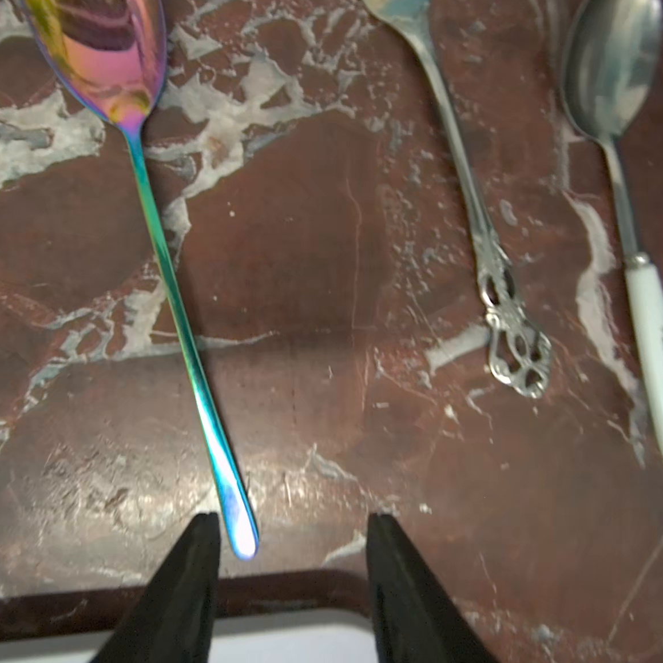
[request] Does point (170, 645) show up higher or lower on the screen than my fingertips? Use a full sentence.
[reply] Point (170, 645) is lower in the picture.
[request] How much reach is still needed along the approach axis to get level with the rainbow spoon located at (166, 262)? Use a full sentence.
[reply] Projected onto the approach axis, the distance from the fingertips to the rainbow spoon located at (166, 262) comes to 6.5 cm.
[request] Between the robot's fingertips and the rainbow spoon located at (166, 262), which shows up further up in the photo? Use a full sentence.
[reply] The rainbow spoon located at (166, 262) is further up in the photo.
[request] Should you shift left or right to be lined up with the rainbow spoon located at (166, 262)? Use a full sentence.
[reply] Relative to my fingers, the rainbow spoon located at (166, 262) is on my left.
